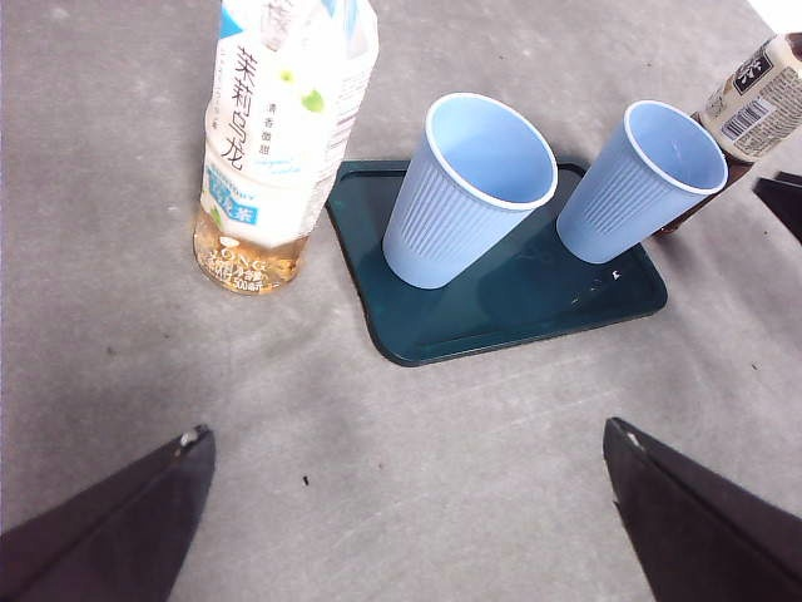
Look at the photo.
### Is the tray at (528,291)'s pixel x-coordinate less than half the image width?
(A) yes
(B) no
B

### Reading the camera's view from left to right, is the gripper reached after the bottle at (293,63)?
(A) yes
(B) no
A

